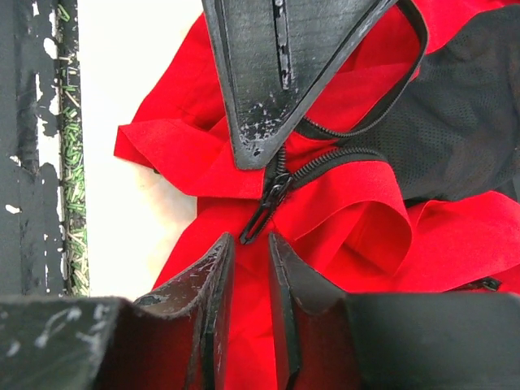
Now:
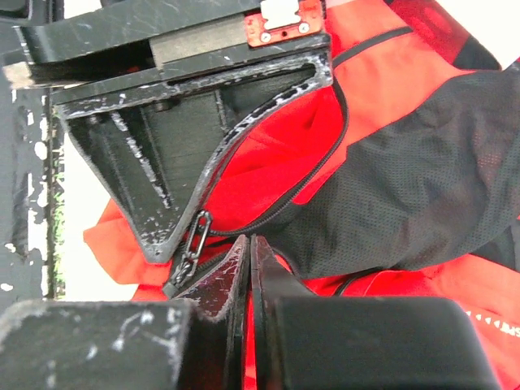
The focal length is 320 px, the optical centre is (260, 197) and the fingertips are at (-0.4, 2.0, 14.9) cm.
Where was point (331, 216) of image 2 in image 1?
[383, 140]
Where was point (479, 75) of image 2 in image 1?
[508, 10]
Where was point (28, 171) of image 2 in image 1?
[36, 70]
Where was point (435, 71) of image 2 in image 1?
[463, 5]
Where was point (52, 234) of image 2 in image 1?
[63, 154]
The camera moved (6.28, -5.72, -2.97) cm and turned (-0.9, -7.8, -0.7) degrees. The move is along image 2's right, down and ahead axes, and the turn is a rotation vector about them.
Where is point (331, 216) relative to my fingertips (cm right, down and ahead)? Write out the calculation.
Same point in image 1: (383, 140)
Lens distortion: small
Corrected for the turn = (383, 140) rotated by (0.9, 7.8, 0.7) degrees = (437, 133)
Shift in x = 437 − 331 = 106 px
Pixels from centre = 437 − 260 = 177 px
Depth = (focal length × move right − pixels from centre × move ahead) / shift = (320 × 6.28 − 177 × (-2.97)) / 106 = (2009.6 − (-525.69)) / 106 = 2535.29 / 106 = 23.9 cm
Right of the camera = (x − centre x) × depth / focal length = (331 − 260) × 23.9 / 320 = 5.3 cm
Down from the camera = (y − centre y) × depth / focal length = (216 − 197) × 23.9 / 320 = 1.4 cm
From the fingertips = (right, down, depth) − fingertips = (5.3, 1.4, 23.9) − (-0.4, 2.0, 14.9) = (5.7, -0.6, 9.0) cm
Between the fingers? no
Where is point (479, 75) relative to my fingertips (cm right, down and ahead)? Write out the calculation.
Same point in image 1: (508, 10)
Lens distortion: small
Corrected for the turn = (508, 10) rotated by (0.9, 7.8, 0.7) degrees = (592, -18)
Shift in x = 592 − 479 = 113 px
Pixels from centre = 592 − 260 = 332 px
Depth = (focal length × move right − pixels from centre × move ahead) / shift = (320 × 6.28 − 332 × (-2.97)) / 113 = (2009.6 − (-986.04)) / 113 = 2995.64 / 113 = 26.5 cm
Right of the camera ≈ 18.5 cm
Down from the camera ≈ -10.3 cm
From the fingertips = (right, down, depth) − fingertips = (18.5, -10.3, 26.5) − (-0.4, 2.0, 14.9) = (18.9, -12.3, 11.6) cm
Between the fingers? no
